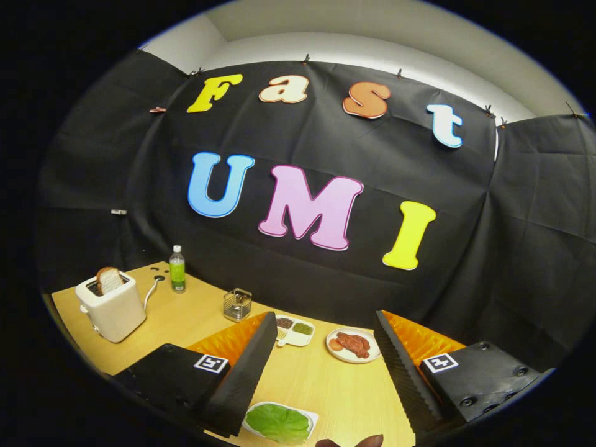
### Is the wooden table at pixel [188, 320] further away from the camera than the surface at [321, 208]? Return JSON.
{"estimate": false}

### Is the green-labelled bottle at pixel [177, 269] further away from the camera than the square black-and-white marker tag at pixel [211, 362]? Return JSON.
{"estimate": true}

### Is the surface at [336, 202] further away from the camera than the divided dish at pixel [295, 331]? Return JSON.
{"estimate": true}

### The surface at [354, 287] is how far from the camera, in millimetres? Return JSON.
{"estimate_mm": 740}

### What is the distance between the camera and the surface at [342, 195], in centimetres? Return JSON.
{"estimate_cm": 73}

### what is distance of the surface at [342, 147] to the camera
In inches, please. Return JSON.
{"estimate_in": 28}

